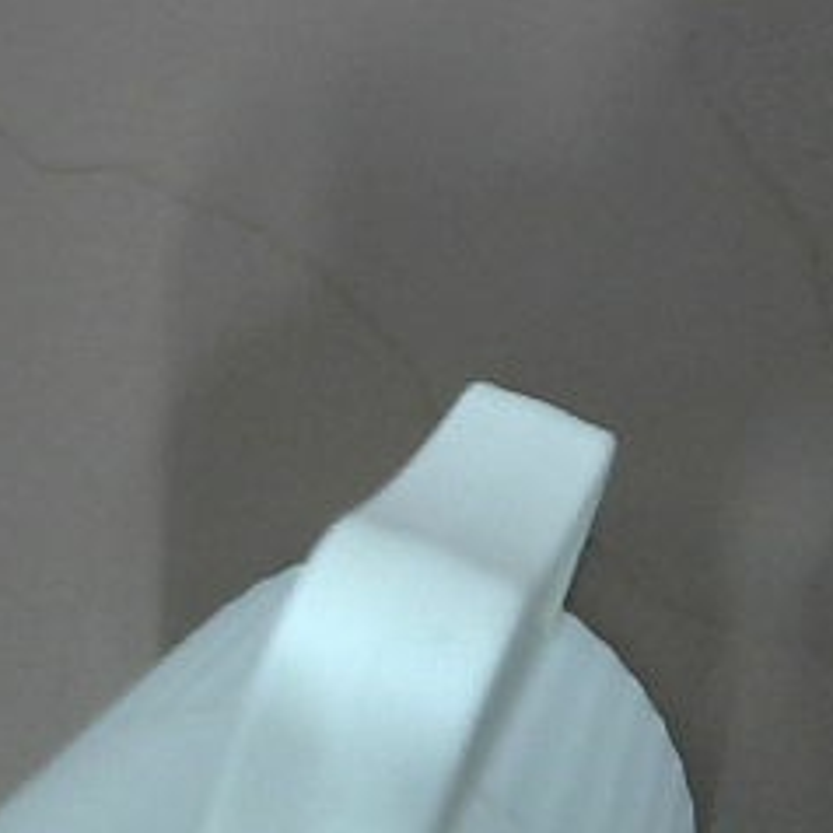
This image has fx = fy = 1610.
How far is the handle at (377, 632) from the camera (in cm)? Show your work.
True size ≈ 2.0 cm
Edge pixels: (294, 592), (508, 697)
Size in the image = √((508 − 294)² + (697 − 592)²) = 238 px
Depth = focal length × true size ÷ size in the image = 1610 × 2.0 ÷ 238 = 13.5 cm
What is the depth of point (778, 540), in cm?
21.0
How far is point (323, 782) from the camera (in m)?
0.13
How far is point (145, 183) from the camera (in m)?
0.22
